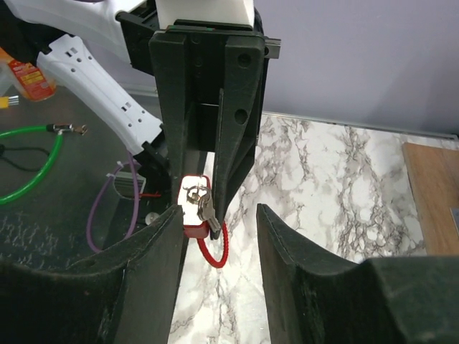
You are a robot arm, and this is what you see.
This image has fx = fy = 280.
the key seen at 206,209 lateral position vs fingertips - 0.9cm to the left
